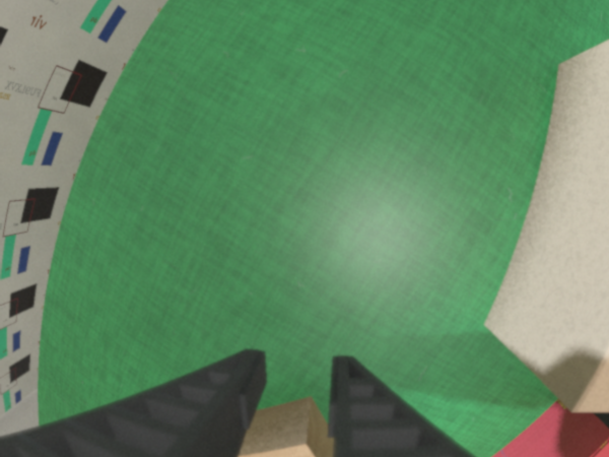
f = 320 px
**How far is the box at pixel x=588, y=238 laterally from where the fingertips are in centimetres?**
7.1 right

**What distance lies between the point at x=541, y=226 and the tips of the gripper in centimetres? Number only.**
8.1

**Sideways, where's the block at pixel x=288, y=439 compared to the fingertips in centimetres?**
0.3 left

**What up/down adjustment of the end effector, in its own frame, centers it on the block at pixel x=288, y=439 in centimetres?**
2.3 down

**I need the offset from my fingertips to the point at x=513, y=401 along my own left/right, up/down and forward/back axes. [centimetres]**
8.1 right; 3.2 down; 1.6 forward

